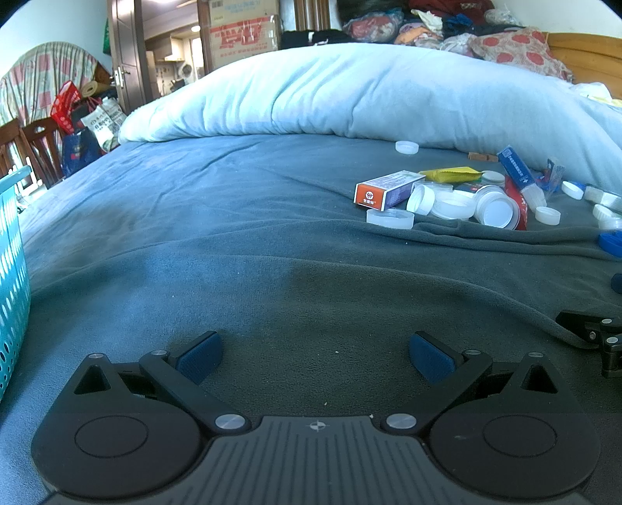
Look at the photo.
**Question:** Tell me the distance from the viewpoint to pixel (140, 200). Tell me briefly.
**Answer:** The camera is separated from pixel (140, 200) by 347 mm.

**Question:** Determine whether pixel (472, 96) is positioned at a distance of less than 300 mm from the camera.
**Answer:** No

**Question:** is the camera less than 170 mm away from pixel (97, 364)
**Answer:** Yes

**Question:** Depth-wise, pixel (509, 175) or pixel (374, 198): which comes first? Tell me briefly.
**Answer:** In the depth comparison of pixel (509, 175) and pixel (374, 198), the closer one is pixel (374, 198).

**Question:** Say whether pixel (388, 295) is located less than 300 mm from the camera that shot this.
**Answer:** Yes

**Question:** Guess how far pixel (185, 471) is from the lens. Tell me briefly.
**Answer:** In this image, the depth of pixel (185, 471) is roughly 42 mm.

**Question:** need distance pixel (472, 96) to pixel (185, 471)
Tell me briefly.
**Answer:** The vector from pixel (472, 96) to pixel (185, 471) has a length of 565 mm.

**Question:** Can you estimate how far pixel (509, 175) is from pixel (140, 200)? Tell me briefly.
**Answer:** The distance separating pixel (140, 200) and pixel (509, 175) is roughly 483 mm.

